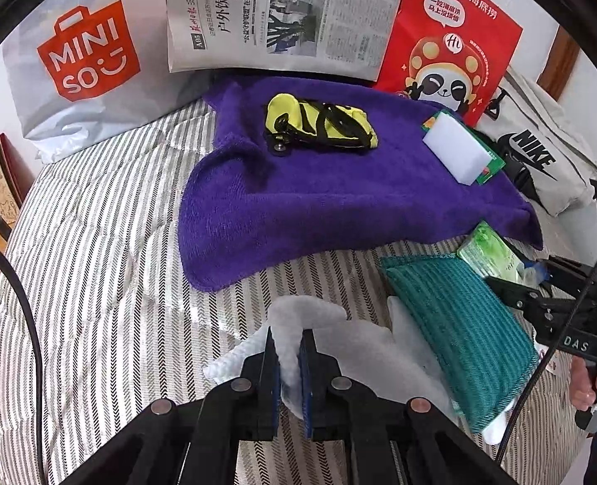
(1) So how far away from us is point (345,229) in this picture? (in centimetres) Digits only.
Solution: 15.9
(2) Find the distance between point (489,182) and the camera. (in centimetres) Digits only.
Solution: 26.5
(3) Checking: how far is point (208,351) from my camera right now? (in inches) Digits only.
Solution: 4.8
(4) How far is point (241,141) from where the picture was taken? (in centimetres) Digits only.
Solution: 15.6
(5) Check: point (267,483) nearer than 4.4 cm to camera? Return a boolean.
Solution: False
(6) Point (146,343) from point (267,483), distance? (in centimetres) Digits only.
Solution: 10.1
